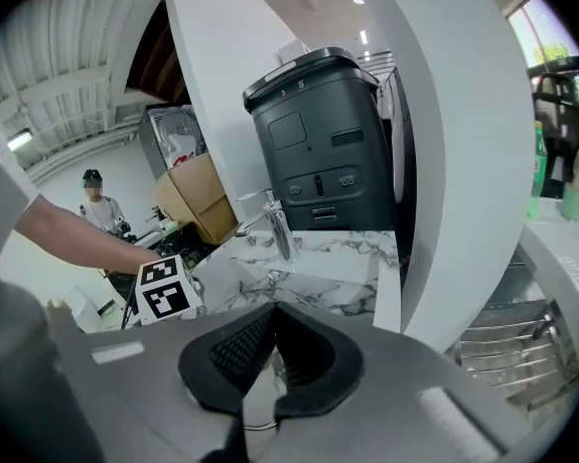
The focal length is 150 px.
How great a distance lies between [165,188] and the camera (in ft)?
2.128

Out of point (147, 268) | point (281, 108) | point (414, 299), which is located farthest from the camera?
point (281, 108)

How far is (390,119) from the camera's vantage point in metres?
0.779

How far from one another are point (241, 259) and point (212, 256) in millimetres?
82

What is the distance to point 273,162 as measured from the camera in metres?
0.655

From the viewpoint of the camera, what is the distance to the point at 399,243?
2.231 feet

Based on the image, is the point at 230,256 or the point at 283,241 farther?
the point at 230,256

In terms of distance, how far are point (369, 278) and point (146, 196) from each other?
2.244 metres

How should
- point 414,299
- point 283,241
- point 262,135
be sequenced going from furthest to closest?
point 262,135, point 414,299, point 283,241

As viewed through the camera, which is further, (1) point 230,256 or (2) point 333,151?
(2) point 333,151

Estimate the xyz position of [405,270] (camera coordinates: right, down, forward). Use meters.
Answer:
(0.567, 0.187, 0.638)

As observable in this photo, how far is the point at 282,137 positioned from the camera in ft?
1.868

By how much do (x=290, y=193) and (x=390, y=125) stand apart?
0.874 metres

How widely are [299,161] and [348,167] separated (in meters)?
0.197

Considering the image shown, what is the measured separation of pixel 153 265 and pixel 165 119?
5.684 feet

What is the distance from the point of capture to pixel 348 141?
481 millimetres

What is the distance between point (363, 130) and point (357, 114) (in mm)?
59

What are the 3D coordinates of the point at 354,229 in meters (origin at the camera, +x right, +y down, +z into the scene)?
(0.286, -0.007, 0.640)

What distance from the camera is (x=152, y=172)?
1.284 meters

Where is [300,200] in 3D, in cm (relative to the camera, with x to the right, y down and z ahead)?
(5.1, -14.0, 68.4)

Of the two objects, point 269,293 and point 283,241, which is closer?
point 283,241

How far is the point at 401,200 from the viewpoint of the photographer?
82.7 cm

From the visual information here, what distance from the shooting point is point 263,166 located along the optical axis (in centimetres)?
90.4
